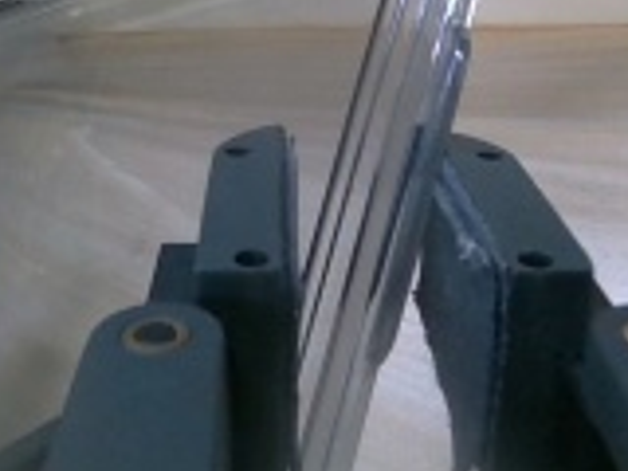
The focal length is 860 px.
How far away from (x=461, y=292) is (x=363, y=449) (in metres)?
0.084

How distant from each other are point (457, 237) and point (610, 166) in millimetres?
84

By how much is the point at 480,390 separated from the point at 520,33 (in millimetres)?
126

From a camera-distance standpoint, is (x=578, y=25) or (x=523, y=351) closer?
(x=523, y=351)

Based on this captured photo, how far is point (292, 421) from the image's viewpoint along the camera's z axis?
79 mm

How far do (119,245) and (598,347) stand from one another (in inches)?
6.94

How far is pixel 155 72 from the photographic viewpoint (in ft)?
0.866

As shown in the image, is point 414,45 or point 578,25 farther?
point 578,25

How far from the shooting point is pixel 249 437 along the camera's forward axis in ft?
0.255

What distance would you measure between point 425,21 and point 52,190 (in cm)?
19.1

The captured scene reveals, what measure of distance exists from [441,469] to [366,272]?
69 mm

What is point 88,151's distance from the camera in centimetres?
26.6

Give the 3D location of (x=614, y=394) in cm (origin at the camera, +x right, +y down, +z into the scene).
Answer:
(2.3, 1.2, 6.7)

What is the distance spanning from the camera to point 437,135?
3.70 inches

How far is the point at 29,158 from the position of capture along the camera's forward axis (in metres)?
0.290

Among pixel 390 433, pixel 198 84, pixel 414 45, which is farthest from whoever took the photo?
pixel 198 84

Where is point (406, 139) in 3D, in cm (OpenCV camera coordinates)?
(1.0, -1.1, 9.5)

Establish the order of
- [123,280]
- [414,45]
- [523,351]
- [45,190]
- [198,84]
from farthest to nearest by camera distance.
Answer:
[45,190] > [198,84] > [123,280] > [414,45] > [523,351]

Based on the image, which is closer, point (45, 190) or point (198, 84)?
point (198, 84)

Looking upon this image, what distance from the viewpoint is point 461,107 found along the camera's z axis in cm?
18.7

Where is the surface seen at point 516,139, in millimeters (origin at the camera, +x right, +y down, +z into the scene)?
(41, -20, 173)

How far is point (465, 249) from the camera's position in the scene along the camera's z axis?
82mm

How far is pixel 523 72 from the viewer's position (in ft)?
0.593
